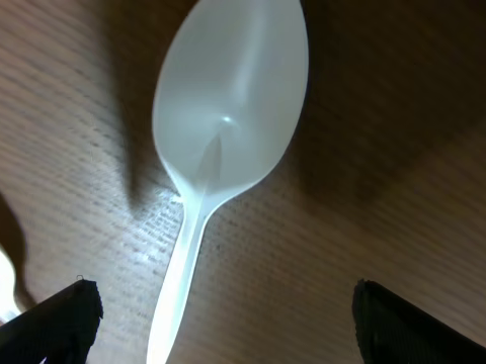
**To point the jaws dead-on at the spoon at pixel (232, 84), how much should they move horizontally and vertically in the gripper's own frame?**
right 0.003 m and up 0.057 m

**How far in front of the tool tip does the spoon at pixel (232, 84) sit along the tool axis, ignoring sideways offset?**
approx. 0.020 m

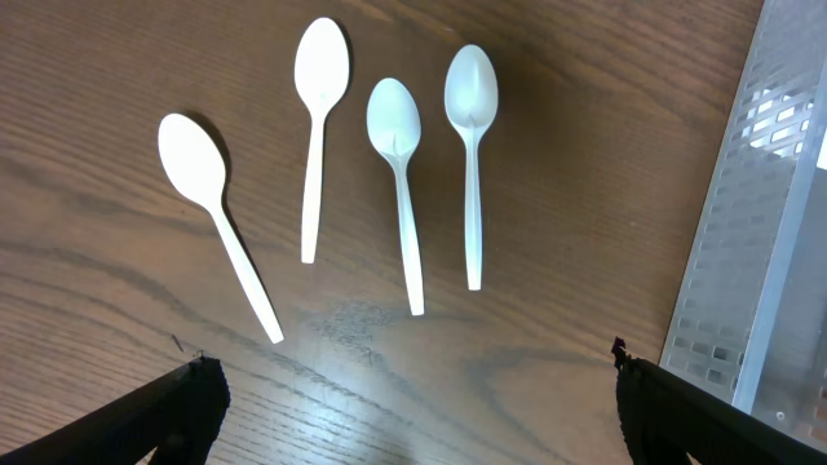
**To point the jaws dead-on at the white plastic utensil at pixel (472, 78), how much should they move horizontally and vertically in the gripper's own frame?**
right 0.038 m and up 0.041 m

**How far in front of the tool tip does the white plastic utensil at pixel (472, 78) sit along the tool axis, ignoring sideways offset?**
approx. 0.238 m

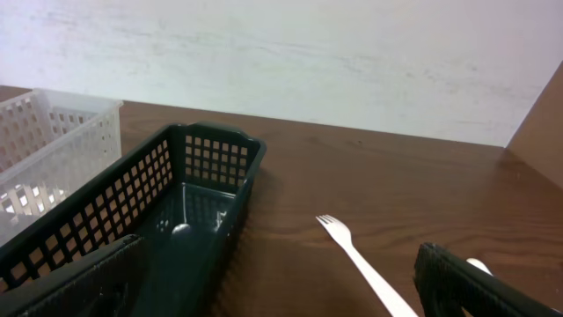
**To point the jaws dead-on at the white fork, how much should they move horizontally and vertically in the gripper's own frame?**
right 0.111 m and down 0.172 m

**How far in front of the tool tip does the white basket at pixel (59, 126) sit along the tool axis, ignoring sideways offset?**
approx. 0.297 m

